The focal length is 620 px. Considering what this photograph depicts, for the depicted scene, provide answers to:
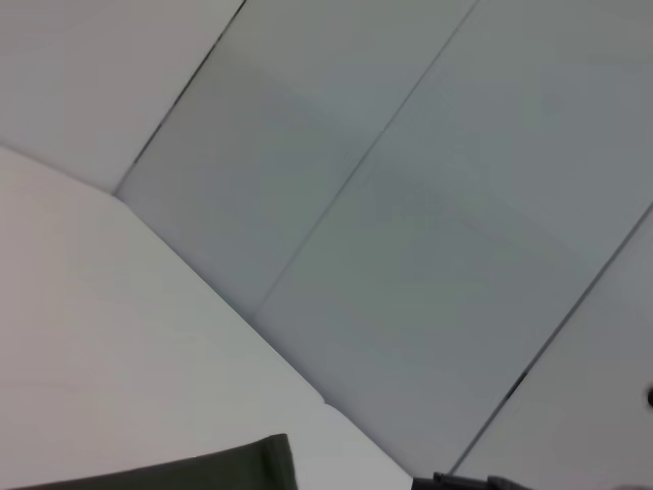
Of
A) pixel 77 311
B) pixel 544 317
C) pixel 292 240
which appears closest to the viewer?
pixel 77 311

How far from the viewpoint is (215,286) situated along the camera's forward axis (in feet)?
3.40

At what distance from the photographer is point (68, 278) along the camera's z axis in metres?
0.67

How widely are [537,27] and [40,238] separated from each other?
715mm

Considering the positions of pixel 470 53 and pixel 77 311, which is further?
pixel 470 53

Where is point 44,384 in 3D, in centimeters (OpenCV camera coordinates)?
(-20.2, 9.9, 46.0)

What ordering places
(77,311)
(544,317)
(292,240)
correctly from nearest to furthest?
(77,311) → (544,317) → (292,240)

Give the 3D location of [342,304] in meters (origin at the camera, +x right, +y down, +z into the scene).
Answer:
(0.034, 0.083, 0.930)

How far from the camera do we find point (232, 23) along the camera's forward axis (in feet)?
3.66

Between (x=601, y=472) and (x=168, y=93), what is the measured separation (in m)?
0.89

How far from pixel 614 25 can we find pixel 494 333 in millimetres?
443

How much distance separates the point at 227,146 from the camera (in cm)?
107.7

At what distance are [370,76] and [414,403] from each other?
1.656ft

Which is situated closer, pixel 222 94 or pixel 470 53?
pixel 470 53

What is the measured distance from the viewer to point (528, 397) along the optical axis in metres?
0.79

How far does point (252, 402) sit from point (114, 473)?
288 mm

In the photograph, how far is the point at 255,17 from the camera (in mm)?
1099

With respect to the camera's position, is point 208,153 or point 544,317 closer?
point 544,317

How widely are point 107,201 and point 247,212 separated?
253mm

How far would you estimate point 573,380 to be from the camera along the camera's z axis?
775 mm

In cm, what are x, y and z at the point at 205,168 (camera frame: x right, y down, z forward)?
(-19.9, -14.0, 108.7)

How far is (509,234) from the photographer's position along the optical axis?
84.7cm

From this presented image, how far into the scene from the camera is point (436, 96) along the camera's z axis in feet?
3.06
